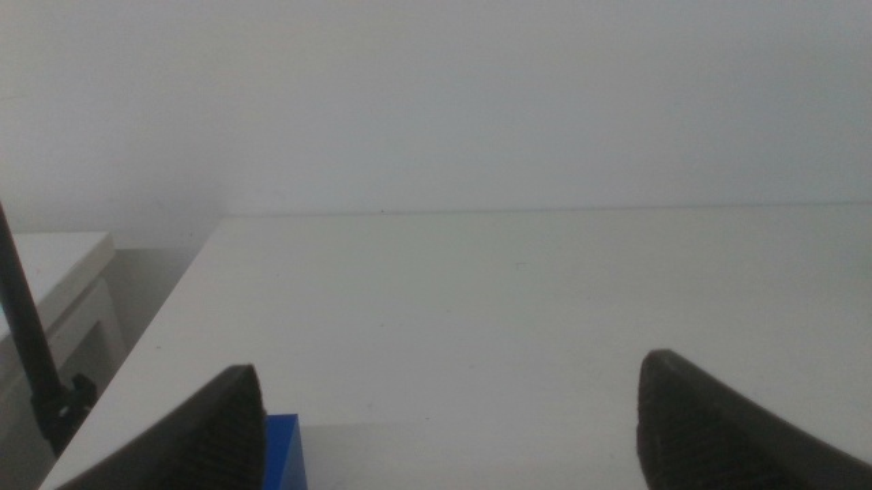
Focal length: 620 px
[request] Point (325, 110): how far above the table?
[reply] Around 11.7cm.
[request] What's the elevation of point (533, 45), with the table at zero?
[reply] Around 17.1cm.
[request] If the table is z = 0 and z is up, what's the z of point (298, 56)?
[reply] Around 16.8cm.
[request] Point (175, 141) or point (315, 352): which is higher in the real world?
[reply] Point (175, 141).
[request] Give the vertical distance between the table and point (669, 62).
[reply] Around 15.0cm.
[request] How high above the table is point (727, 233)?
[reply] Around 0.0cm.
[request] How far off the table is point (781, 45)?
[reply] Around 16.3cm.
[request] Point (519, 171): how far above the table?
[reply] Around 4.8cm.
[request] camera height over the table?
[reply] Around 26.6cm.
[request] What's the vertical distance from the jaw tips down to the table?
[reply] Around 18.5cm.
